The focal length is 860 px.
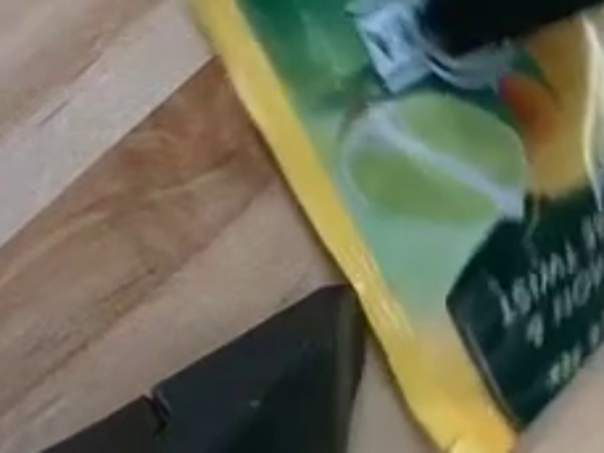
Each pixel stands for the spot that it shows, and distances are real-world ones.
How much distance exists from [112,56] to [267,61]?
0.017m

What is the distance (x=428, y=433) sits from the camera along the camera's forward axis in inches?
4.56

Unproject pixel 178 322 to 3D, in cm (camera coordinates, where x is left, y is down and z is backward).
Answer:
(1.3, 1.0, -9.9)

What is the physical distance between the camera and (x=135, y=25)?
92 millimetres

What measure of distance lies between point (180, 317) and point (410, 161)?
33 millimetres

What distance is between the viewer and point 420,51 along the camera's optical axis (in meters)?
0.108

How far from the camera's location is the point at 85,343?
9.4cm

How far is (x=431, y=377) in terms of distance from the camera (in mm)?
113

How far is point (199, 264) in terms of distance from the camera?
0.325ft

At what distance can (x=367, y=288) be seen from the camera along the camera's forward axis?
107mm

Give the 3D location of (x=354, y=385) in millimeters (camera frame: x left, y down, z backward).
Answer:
(-7, 20, -111)

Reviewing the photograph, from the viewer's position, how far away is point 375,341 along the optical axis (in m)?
0.111

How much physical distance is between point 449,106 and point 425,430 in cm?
4.4

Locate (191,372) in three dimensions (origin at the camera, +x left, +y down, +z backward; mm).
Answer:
(9, 13, -82)

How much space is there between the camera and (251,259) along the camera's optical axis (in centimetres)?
10.2

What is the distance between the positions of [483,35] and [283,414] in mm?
55

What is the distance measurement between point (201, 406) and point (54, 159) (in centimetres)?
3.1

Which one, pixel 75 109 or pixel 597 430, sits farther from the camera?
pixel 597 430
